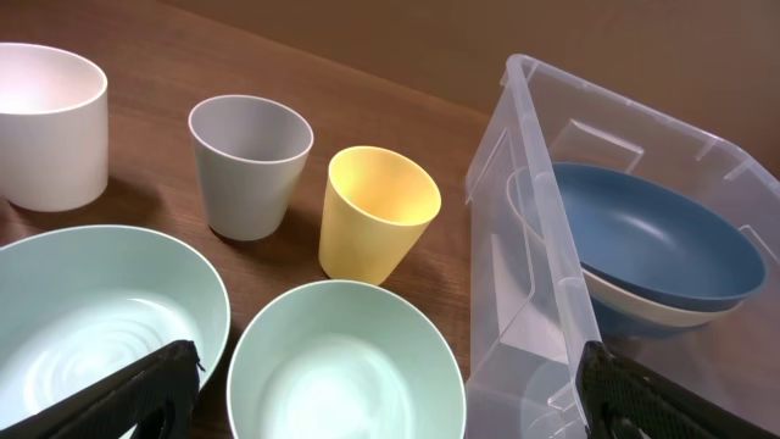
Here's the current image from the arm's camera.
- finger alignment to the green bowl at pixel (345, 372) (centimeters; use signs: + is left and up): [2.8, -11.9]
